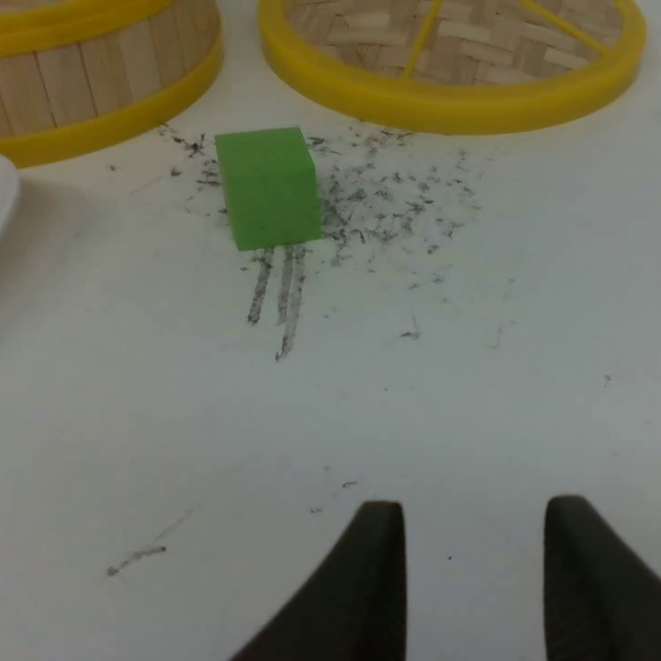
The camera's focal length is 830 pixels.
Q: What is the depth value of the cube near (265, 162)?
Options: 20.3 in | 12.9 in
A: 12.9 in
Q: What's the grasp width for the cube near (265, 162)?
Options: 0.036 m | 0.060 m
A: 0.036 m
